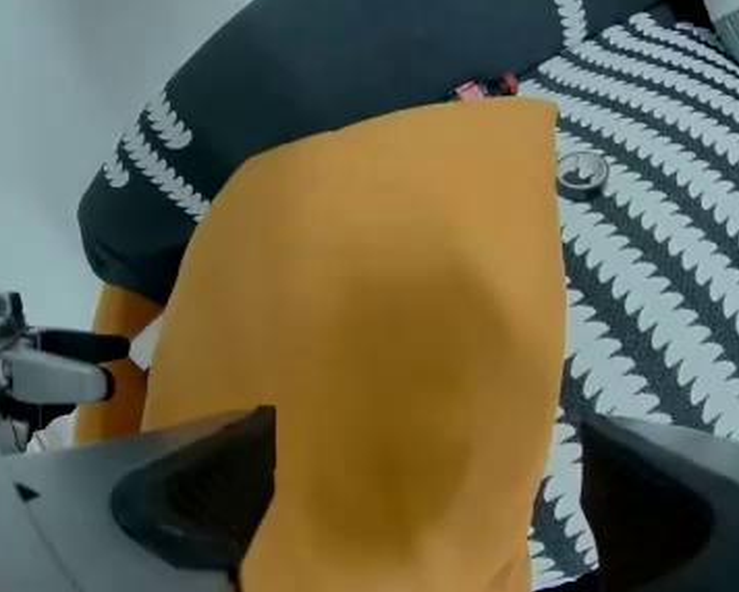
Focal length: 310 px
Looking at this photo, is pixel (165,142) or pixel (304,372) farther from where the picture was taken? pixel (165,142)
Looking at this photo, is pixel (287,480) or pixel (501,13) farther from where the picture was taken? pixel (501,13)
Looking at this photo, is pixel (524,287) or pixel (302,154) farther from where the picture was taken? pixel (302,154)
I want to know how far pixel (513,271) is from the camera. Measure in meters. 0.181 meters
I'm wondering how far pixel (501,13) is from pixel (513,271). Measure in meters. 0.409 meters
